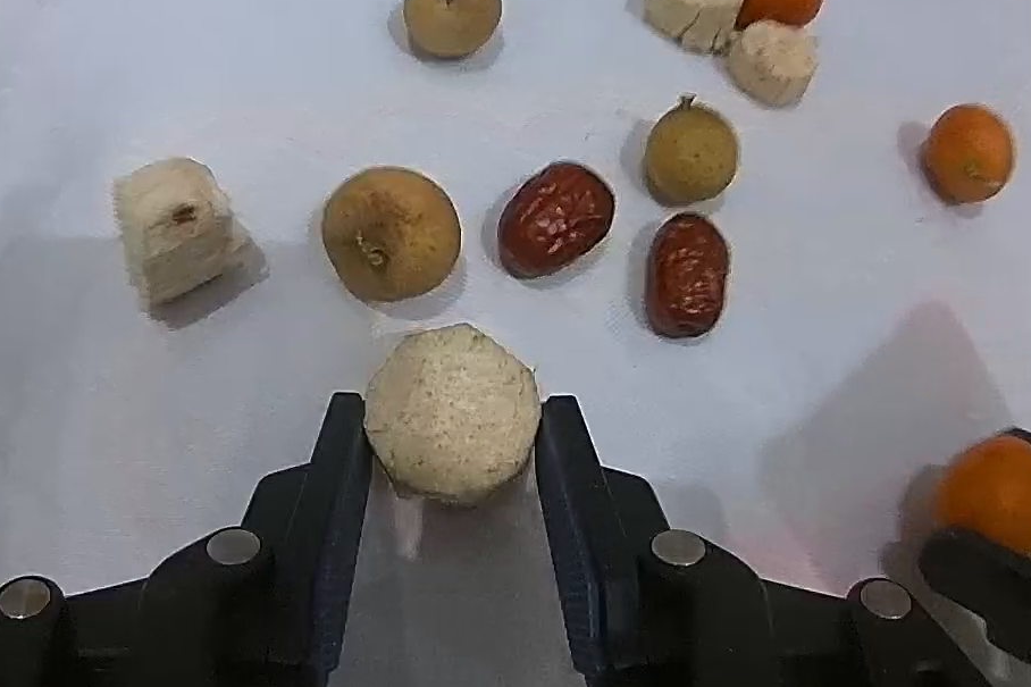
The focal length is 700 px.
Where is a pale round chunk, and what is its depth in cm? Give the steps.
Position in the image: (449, 404)
Opposite edges: (384, 361), (518, 470)
Span in pixels = sqrt((518 - 384)^2 + (470 - 361)^2) = 173 px
True span ≈ 2.9 cm
Depth = focal length * true span / span in pixels = 700 * 2.9 / 173 = 11.7 cm
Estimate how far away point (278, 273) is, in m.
0.147
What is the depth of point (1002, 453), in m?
0.113
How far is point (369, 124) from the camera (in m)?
0.167
